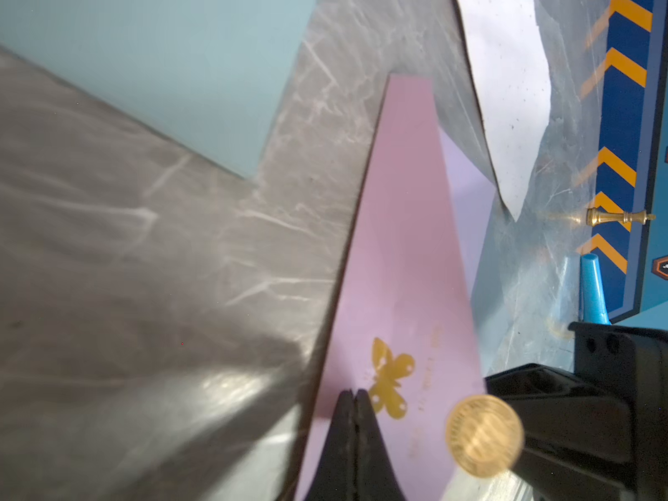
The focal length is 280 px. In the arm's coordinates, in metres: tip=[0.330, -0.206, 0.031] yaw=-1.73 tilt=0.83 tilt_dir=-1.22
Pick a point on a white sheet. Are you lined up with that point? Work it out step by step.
White sheet: at (502, 34)
Where the gripper would land if lowered vertically: (332, 388)
Error right in the picture ≈ 0.145 m
Error up in the picture ≈ 0.171 m
Picture right, in the arm's axes = (cos(yaw), sin(yaw)) = (cos(-1.73), sin(-1.73)) = (-0.159, -0.987)
Picture up, in the arm's axes = (-sin(yaw), cos(yaw)) = (0.987, -0.159)
Move = error right × picture right + error up × picture up = 0.145 × (-0.159, -0.987) + 0.171 × (0.987, -0.159) = (0.146, -0.170) m
New position = tip + move = (0.330, -0.206) + (0.146, -0.170) = (0.476, -0.376) m
Length of the move = √(0.146² + (-0.170)²) = 0.224 m
Lined up (within 0.02 m)? 0.224 ≥ 0.02, so no
